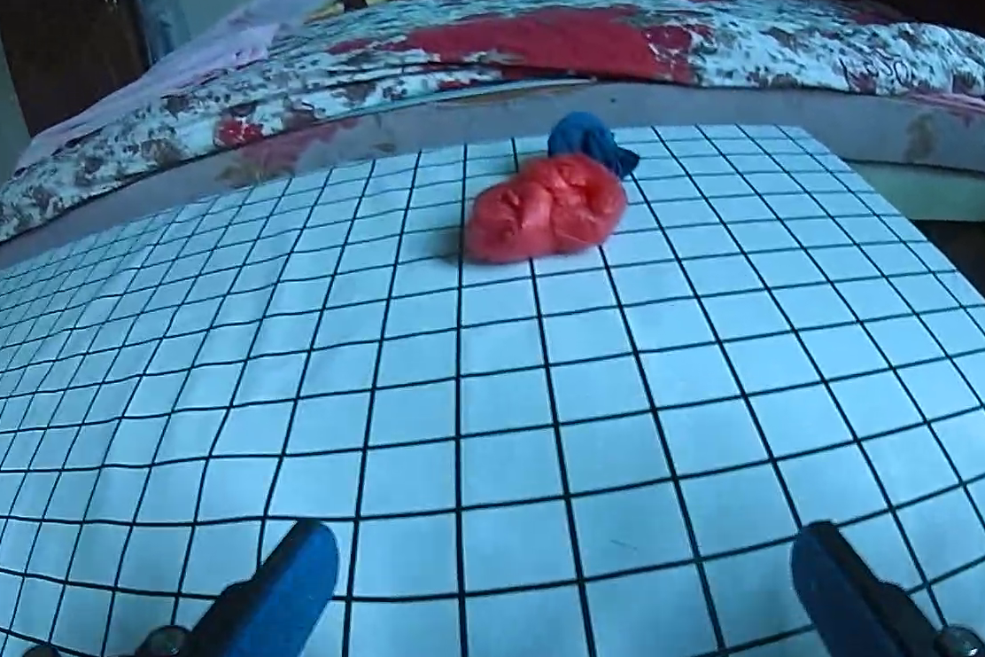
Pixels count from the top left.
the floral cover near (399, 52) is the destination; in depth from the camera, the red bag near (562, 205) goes farther
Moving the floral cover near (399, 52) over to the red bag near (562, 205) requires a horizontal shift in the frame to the right.
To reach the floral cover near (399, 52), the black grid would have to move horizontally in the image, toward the left.
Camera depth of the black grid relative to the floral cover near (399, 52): closer.
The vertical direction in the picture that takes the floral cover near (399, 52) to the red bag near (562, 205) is down.
